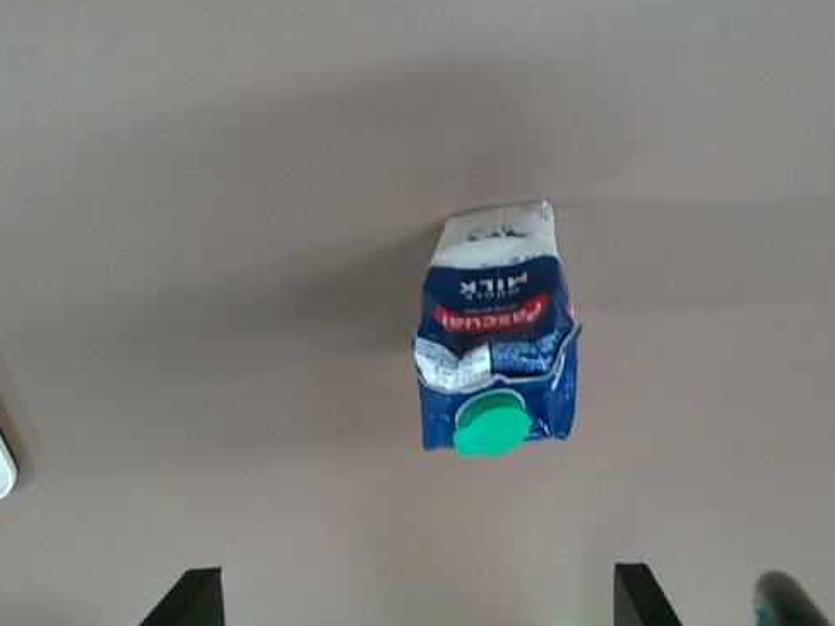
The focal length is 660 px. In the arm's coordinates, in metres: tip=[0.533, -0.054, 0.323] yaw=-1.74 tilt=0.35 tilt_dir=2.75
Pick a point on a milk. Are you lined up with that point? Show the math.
Milk: pixel (497, 351)
Spot straight below the gripper: (462, 315)
Gap right in the image ≈ 0.017 m
Gap up in the image ≈ -0.002 m
Image right, in the arm's axes = (cos(yaw), sin(yaw)) = (cos(-1.74), sin(-1.74)) = (-0.168, -0.986)
Image up, in the arm's axes = (-sin(yaw), cos(yaw)) = (0.986, -0.168)
Move = gap right * image right + gap up * image up = 0.017 * (-0.168, -0.986) + (-0.002) * (0.986, -0.168) = (-0.005, -0.016) m
Goal = tip + move = (0.533, -0.054) + (-0.005, -0.016) = (0.528, -0.070) m
Distance to move = sqrt((-0.005)^2 + (-0.016)^2) = 0.017 m
Lined up (within 0.02 m)? 0.017 < 0.02, so yes
